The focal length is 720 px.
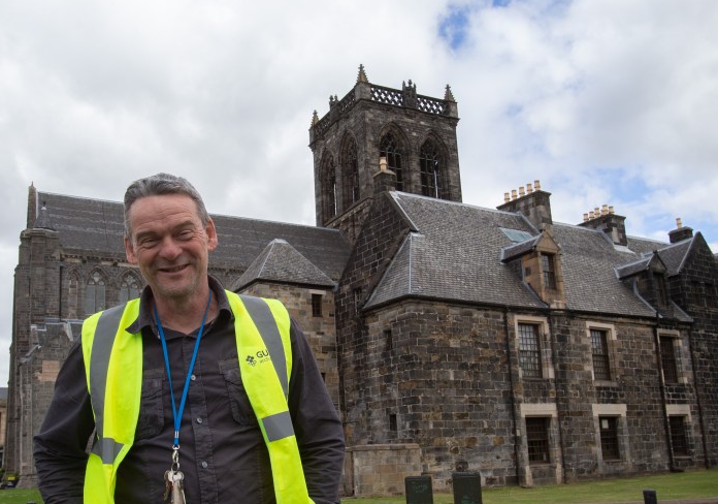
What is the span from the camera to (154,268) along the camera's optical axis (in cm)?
276

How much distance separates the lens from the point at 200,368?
267cm

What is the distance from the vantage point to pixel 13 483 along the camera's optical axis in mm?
31961

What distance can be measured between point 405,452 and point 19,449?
22.5 metres

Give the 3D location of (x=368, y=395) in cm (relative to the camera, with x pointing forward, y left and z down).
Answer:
(2452, -33, 492)

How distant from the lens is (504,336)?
974 inches

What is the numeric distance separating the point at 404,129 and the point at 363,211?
7.15m

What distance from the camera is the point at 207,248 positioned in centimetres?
296

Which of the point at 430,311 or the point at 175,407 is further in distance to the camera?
the point at 430,311

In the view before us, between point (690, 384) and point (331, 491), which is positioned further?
point (690, 384)

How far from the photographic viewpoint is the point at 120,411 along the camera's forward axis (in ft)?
8.36

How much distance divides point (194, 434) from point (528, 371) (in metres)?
23.7

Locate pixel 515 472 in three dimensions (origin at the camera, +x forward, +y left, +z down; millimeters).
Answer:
(23389, -5067, 7169)

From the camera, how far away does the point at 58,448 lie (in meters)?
2.69

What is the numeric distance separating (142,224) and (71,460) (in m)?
0.98

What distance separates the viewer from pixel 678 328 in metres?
30.0

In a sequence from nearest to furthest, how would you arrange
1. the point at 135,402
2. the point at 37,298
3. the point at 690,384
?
the point at 135,402, the point at 690,384, the point at 37,298

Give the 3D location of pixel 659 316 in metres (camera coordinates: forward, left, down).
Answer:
(29.25, -11.88, 2.58)

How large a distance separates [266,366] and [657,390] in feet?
93.9

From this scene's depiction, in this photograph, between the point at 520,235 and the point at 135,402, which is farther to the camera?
the point at 520,235

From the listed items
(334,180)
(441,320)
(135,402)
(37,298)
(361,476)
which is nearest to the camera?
(135,402)

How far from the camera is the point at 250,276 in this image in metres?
26.4

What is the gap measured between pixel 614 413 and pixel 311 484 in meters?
26.2
